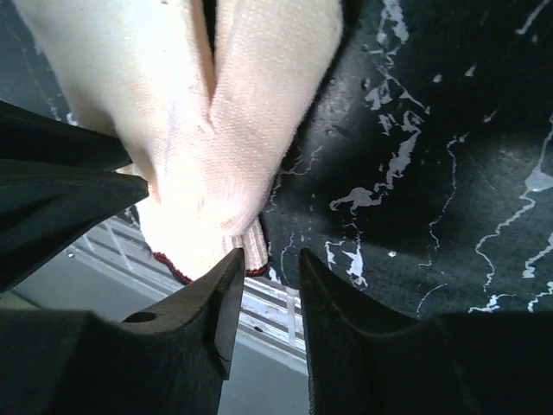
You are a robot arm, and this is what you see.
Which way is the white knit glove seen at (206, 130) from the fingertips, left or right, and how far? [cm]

2.4 cm to the left

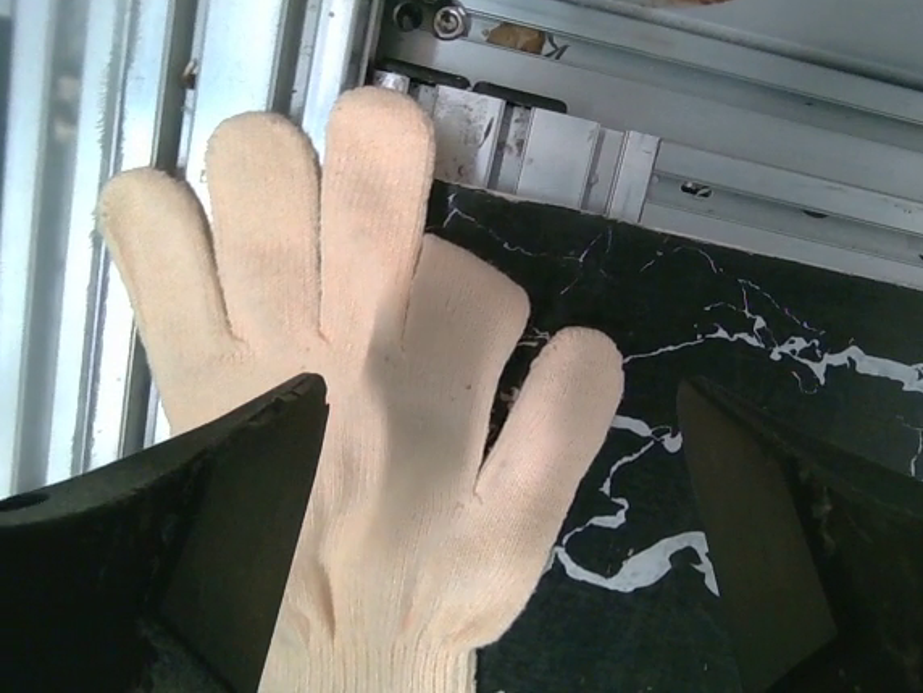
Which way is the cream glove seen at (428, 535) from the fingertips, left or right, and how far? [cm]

2.1 cm to the left

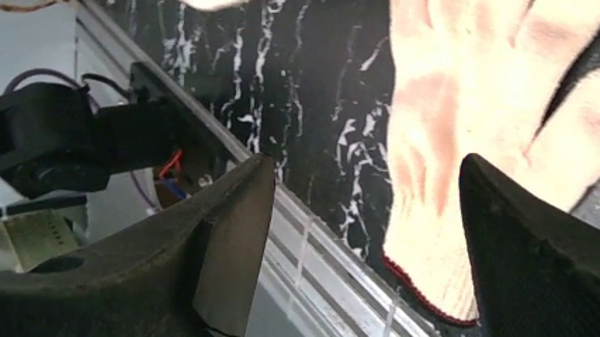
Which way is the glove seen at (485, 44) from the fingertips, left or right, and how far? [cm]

5.4 cm to the right

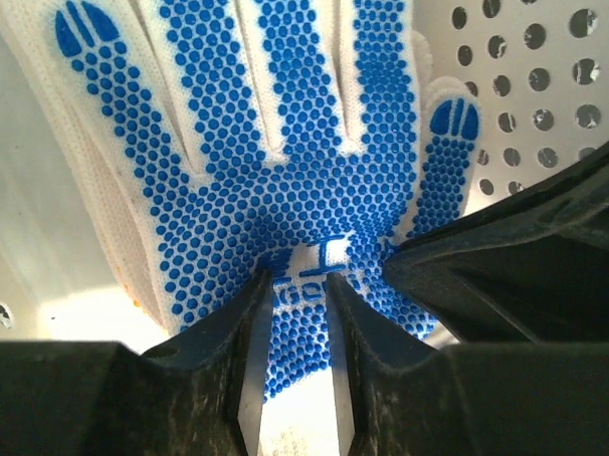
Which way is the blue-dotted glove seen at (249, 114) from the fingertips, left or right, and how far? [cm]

1.6 cm to the left

